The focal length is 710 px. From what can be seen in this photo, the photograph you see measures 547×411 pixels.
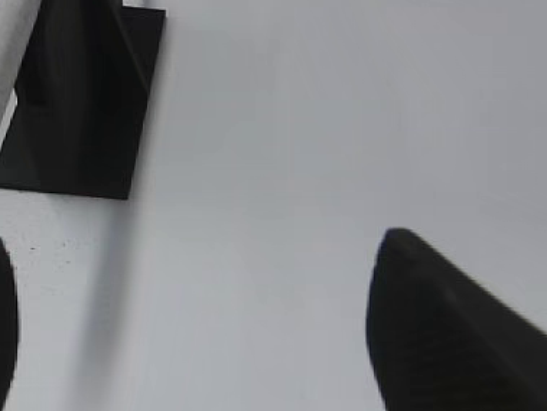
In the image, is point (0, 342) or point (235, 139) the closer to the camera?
point (0, 342)

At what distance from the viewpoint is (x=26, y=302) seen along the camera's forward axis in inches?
13.74

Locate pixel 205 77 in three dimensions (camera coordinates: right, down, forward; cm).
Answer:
(-4.3, -8.2, 44.5)

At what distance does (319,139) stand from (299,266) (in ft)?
0.286

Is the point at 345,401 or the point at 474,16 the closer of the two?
the point at 345,401

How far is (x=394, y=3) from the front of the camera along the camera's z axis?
50.2cm

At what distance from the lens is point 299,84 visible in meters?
0.450

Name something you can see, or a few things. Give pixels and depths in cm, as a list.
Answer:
- black knife stand (78, 81): 36.0 cm

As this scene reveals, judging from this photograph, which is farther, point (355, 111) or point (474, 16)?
point (474, 16)

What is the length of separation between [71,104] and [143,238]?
0.081 metres

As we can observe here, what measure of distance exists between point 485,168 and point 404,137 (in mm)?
48

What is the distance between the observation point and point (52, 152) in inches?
14.03

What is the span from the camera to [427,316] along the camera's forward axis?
101 mm

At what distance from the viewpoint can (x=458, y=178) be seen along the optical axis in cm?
42.1

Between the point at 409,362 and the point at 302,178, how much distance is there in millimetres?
301

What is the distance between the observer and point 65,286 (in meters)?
0.356

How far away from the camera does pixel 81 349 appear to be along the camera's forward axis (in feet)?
1.113

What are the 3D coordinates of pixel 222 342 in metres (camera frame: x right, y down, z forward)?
(-0.025, 0.066, 0.350)
